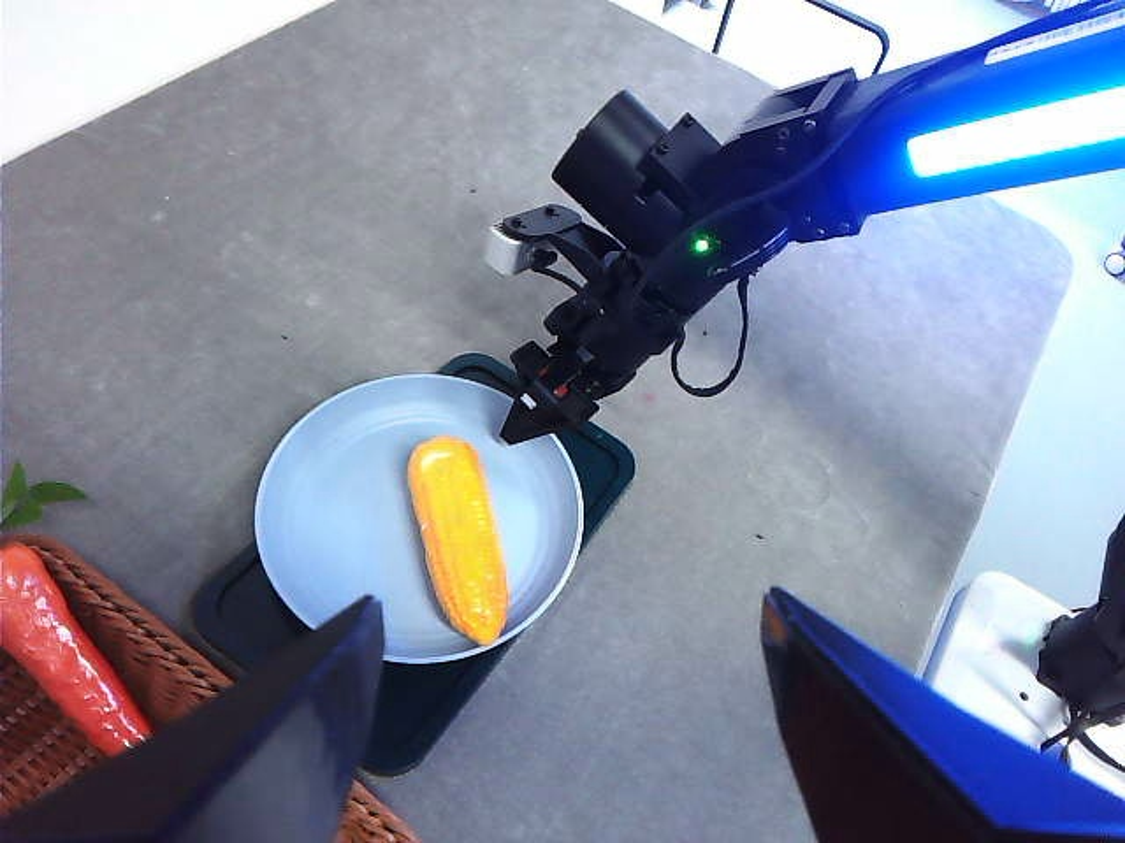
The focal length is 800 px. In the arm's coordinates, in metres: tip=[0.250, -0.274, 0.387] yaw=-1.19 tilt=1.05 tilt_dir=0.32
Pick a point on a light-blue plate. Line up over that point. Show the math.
Light-blue plate: pixel (326, 510)
Going straight down, the gripper lands: below the picture
Offset right in the picture ~ -0.130 m
Offset up in the picture ~ 0.233 m
Picture right, in the arm's axes = (cos(yaw), sin(yaw)) = (cos(-1.19), sin(-1.19)) = (0.372, -0.928)
Picture up, in the arm's axes = (-sin(yaw), cos(yaw)) = (0.928, 0.372)
Move = offset right * picture right + offset up * picture up = -0.130 * (0.372, -0.928) + 0.233 * (0.928, 0.372) = (0.168, 0.207) m
Goal = tip + move = (0.250, -0.274) + (0.168, 0.207) = (0.418, -0.067) m
Distance to move = sqrt(0.168**2 + 0.207**2) = 0.267 m
Lined up already (within 0.02 m)? 0.267 >= 0.02, so no
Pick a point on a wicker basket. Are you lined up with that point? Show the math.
Wicker basket: pixel (53, 740)
Going straight down, the gripper lands: below the picture
Offset right in the picture ~ -0.237 m
Offset up in the picture ~ 0.080 m
Picture right, in the arm's axes = (cos(yaw), sin(yaw)) = (cos(-1.19), sin(-1.19)) = (0.372, -0.928)
Picture up, in the arm's axes = (-sin(yaw), cos(yaw)) = (0.928, 0.372)
Move = offset right * picture right + offset up * picture up = -0.237 * (0.372, -0.928) + 0.080 * (0.928, 0.372) = (-0.014, 0.250) m
Goal = tip + move = (0.250, -0.274) + (-0.014, 0.250) = (0.236, -0.024) m
Distance to move = sqrt((-0.014)**2 + 0.250**2) = 0.250 m
Lined up (within 0.02 m)? 0.250 >= 0.02, so no
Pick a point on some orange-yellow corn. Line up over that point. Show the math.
Orange-yellow corn: pixel (459, 536)
Going straight down, the gripper lands: below the picture
Offset right in the picture ~ -0.040 m
Offset up in the picture ~ 0.199 m
Picture right, in the arm's axes = (cos(yaw), sin(yaw)) = (cos(-1.19), sin(-1.19)) = (0.372, -0.928)
Picture up, in the arm's axes = (-sin(yaw), cos(yaw)) = (0.928, 0.372)
Move = offset right * picture right + offset up * picture up = -0.040 * (0.372, -0.928) + 0.199 * (0.928, 0.372) = (0.170, 0.111) m
Goal = tip + move = (0.250, -0.274) + (0.170, 0.111) = (0.420, -0.163) m
Distance to move = sqrt(0.170**2 + 0.111**2) = 0.203 m
Lined up already (within 0.02 m)? 0.203 >= 0.02, so no
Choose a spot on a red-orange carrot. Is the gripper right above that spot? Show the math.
Red-orange carrot: pixel (62, 634)
Going straight down, the gripper lands: below the picture
Offset right in the picture ~ -0.226 m
Offset up in the picture ~ 0.114 m
Picture right, in the arm's axes = (cos(yaw), sin(yaw)) = (cos(-1.19), sin(-1.19)) = (0.372, -0.928)
Picture up, in the arm's axes = (-sin(yaw), cos(yaw)) = (0.928, 0.372)
Move = offset right * picture right + offset up * picture up = -0.226 * (0.372, -0.928) + 0.114 * (0.928, 0.372) = (0.022, 0.252) m
Goal = tip + move = (0.250, -0.274) + (0.022, 0.252) = (0.272, -0.022) m
Distance to move = sqrt(0.022**2 + 0.252**2) = 0.253 m
Lined up (within 0.02 m)? 0.253 >= 0.02, so no
